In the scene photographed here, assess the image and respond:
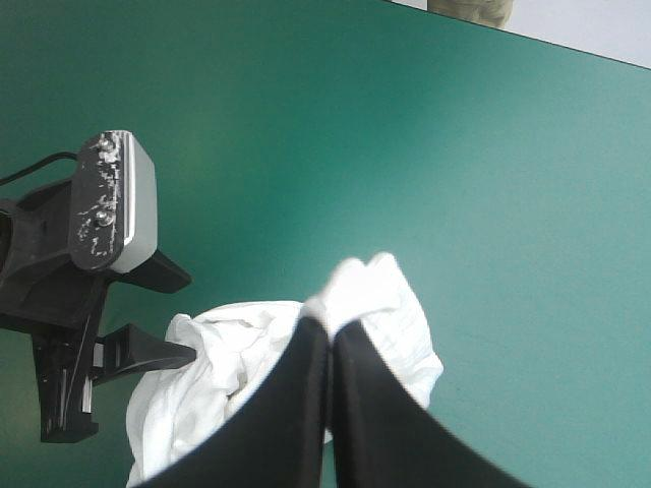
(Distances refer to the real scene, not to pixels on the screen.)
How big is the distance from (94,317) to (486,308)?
1.030ft

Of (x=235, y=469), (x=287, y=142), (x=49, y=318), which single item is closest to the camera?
(x=235, y=469)

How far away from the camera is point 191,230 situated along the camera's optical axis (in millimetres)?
486

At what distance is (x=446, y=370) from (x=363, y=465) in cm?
38.1

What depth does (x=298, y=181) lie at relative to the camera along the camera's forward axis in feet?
1.641

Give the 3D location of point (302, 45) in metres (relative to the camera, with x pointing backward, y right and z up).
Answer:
(-0.569, -0.024, 0.198)

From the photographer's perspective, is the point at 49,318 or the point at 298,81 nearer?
the point at 49,318

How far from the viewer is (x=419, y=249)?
18.28 inches

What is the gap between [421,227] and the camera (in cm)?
47.3

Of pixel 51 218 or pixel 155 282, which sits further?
pixel 155 282

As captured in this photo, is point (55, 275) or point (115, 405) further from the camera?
point (115, 405)

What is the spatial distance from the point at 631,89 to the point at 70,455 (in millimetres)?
621

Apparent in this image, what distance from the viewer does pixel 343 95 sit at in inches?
21.22

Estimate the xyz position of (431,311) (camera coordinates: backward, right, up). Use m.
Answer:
(-0.440, 0.094, -0.080)

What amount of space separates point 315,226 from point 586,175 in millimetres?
262

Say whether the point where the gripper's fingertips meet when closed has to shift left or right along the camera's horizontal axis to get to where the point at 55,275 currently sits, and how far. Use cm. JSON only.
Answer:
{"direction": "left", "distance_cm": 13.9}

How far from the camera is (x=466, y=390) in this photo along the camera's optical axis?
1.353 ft

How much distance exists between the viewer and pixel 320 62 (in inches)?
21.97

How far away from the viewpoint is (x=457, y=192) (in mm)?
485

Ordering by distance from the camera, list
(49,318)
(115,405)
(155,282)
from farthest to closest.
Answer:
(115,405) > (155,282) > (49,318)

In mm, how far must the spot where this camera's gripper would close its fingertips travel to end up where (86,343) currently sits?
195

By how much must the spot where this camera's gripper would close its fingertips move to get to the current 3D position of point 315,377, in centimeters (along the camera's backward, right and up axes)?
(3.3, -0.3, 0.4)

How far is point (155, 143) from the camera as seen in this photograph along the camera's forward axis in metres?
0.528

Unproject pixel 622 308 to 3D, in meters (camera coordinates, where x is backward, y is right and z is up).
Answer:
(-0.431, 0.253, -0.075)

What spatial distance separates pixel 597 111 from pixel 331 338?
0.507 meters

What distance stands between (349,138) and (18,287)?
34.3cm

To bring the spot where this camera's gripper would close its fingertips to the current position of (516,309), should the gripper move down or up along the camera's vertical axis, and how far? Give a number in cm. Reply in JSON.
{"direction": "down", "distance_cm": 4.5}
